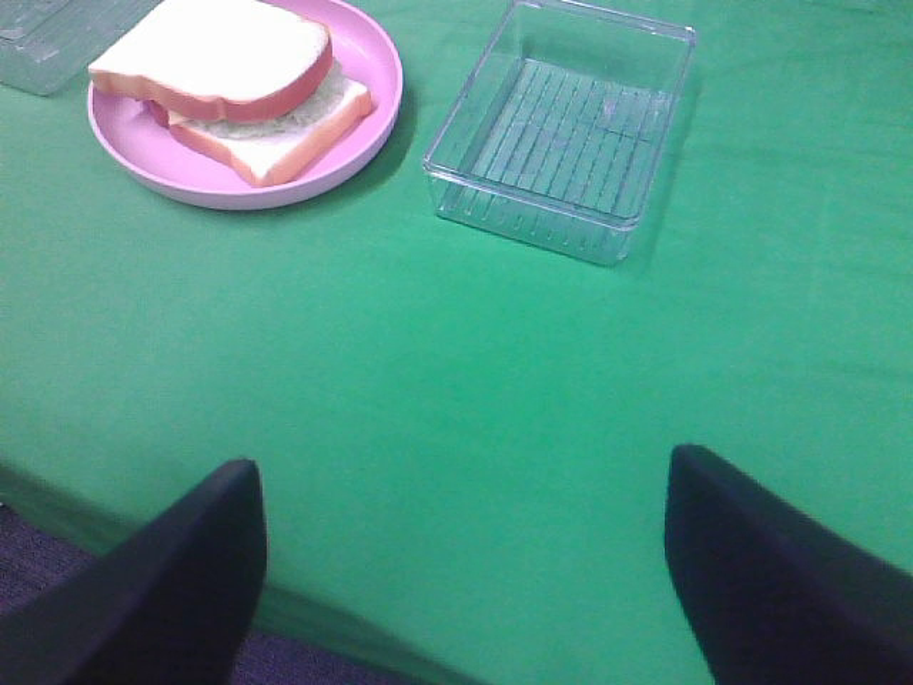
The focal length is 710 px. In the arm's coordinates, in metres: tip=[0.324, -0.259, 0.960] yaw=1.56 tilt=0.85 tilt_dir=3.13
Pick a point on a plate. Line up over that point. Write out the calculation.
Plate: at (160, 163)
Going straight down, the gripper lands at: (441, 622)
Error right in the picture ≈ -0.184 m
Error up in the picture ≈ 0.278 m
Picture right, in the arm's axes = (cos(yaw), sin(yaw)) = (cos(1.56), sin(1.56)) = (0.011, 1.000)
Picture up, in the arm's axes = (-sin(yaw), cos(yaw)) = (-1.000, 0.011)
Move = error right × picture right + error up × picture up = -0.184 × (0.011, 1.000) + 0.278 × (-1.000, 0.011) = (-0.280, -0.181) m
New position = tip + move = (0.324, -0.259) + (-0.280, -0.181) = (0.044, -0.440) m
Length of the move = √((-0.280)² + (-0.181)²) = 0.333 m
Already lined up (within 0.02 m)? 0.333 ≥ 0.02, so no
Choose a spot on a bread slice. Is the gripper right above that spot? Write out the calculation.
Bread slice: at (236, 60)
Going straight down, the gripper lands at: (441, 622)
Error right in the picture ≈ -0.134 m
Error up in the picture ≈ 0.334 m
Picture right, in the arm's axes = (cos(yaw), sin(yaw)) = (cos(1.56), sin(1.56)) = (0.011, 1.000)
Picture up, in the arm's axes = (-sin(yaw), cos(yaw)) = (-1.000, 0.011)
Move = error right × picture right + error up × picture up = -0.134 × (0.011, 1.000) + 0.334 × (-1.000, 0.011) = (-0.335, -0.130) m
New position = tip + move = (0.324, -0.259) + (-0.335, -0.130) = (-0.011, -0.389) m
Length of the move = √((-0.335)² + (-0.130)²) = 0.359 m
Lined up (within 0.02 m)? 0.359 ≥ 0.02, so no
